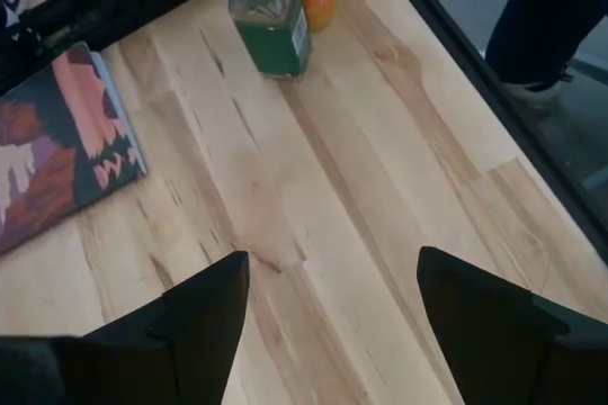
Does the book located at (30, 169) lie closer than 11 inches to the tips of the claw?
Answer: no
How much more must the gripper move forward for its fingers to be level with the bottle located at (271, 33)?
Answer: The bottle located at (271, 33) is 8 inches ahead.
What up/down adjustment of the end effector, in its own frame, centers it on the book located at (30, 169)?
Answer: It's 1 inch down.
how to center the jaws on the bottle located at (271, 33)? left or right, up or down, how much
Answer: 1 inch left and 3 inches up.
